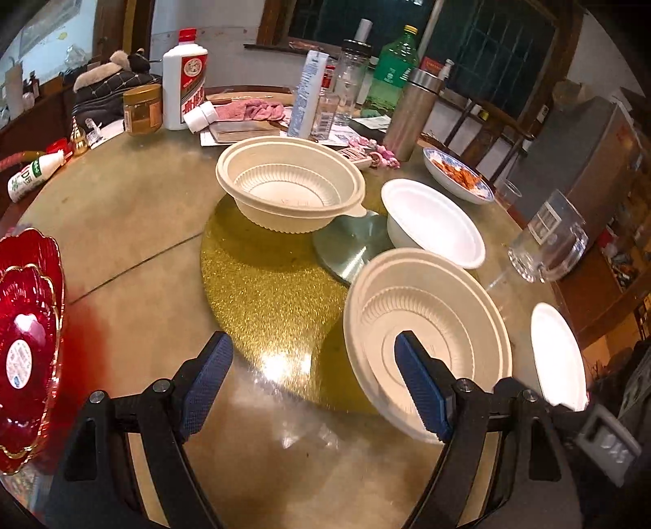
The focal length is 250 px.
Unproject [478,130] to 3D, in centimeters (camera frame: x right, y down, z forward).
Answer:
(102.6, -85.3, 113.8)

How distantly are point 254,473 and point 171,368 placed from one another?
10.4 cm

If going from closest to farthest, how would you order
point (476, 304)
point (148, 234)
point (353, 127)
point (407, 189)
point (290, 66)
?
point (476, 304) → point (148, 234) → point (407, 189) → point (353, 127) → point (290, 66)

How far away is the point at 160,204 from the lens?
0.860 ft

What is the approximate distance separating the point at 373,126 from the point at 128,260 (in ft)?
1.749

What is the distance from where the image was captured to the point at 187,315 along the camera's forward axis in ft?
0.640

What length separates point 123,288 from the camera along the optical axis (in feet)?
0.620

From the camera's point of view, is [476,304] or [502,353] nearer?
[502,353]

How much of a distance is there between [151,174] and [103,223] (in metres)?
0.107

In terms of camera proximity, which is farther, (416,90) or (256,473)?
(416,90)

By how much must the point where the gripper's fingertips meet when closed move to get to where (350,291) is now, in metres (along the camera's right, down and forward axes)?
(0.023, -0.019, 0.023)

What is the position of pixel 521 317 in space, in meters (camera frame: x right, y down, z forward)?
(0.337, 0.081, 0.296)

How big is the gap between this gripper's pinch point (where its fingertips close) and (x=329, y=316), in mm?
76

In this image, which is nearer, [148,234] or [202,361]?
[202,361]

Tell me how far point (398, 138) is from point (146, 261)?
1.479 ft

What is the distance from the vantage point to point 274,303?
7.88 inches

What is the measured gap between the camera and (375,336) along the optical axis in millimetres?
191

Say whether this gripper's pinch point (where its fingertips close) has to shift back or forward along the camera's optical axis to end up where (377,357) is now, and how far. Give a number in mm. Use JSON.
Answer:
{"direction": "forward", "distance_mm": 50}

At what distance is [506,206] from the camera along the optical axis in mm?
511

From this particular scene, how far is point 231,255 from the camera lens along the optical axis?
0.717ft

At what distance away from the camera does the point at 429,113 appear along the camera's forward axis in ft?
1.206

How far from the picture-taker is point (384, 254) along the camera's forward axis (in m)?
0.177

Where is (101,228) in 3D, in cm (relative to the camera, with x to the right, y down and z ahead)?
(-25.3, -4.7, 21.9)

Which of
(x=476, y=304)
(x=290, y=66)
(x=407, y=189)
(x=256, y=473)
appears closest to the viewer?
(x=256, y=473)

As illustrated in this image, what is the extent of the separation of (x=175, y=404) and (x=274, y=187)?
0.256 m

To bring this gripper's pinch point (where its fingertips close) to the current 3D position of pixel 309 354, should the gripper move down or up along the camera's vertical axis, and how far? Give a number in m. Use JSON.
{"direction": "down", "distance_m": 0.031}

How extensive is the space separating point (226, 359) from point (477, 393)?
105 millimetres
